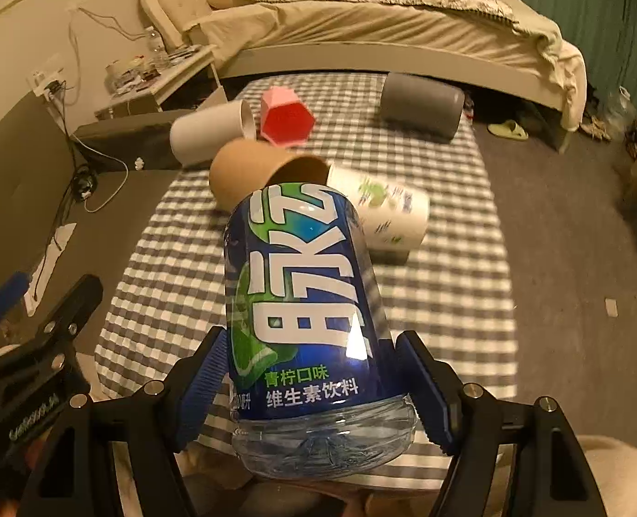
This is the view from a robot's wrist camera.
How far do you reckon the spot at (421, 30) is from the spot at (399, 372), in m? 1.274
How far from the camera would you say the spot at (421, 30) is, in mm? 820
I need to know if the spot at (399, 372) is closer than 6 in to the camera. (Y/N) Y
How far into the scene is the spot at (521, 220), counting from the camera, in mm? 843
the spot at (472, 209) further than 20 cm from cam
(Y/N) Y
